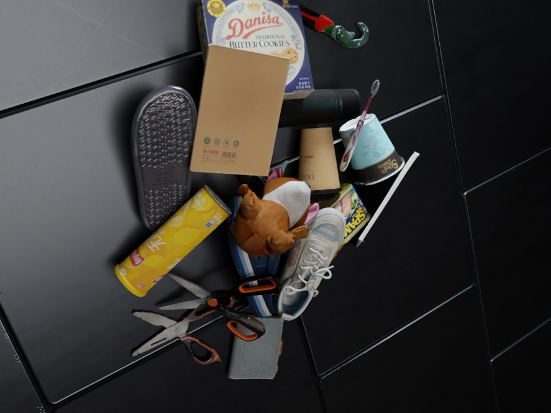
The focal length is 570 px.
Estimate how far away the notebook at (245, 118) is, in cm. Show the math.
Edges: (247, 50), (227, 174)
Real size parallel to the image plane ≈ 20.8 cm
Size in pixels = sqrt((247 - 227)^2 + (174 - 50)^2) = 126 px
Distance = focal length * real size / size in pixels = 570 * 20.8 / 126 = 94.1 cm
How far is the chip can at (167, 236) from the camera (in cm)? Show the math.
Edges: (123, 286), (218, 196)
Real size parallel to the image plane ≈ 22.5 cm
Size in pixels = sqrt((218 - 123)^2 + (286 - 196)^2) = 131 px
Distance = focal length * real size / size in pixels = 570 * 22.5 / 131 = 97.9 cm
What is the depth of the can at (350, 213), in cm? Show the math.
Edges: (341, 185), (364, 226)
Real size parallel to the image plane ≈ 9.5 cm
Size in pixels = sqrt((364 - 341)^2 + (226 - 185)^2) = 47 px
Distance = focal length * real size / size in pixels = 570 * 9.5 / 47 = 115.2 cm
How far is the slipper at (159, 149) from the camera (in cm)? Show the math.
Edges: (166, 85), (154, 230)
Real size parallel to the image plane ≈ 24.6 cm
Size in pixels = sqrt((166 - 154)^2 + (230 - 85)^2) = 145 px
Distance = focal length * real size / size in pixels = 570 * 24.6 / 145 = 96.7 cm
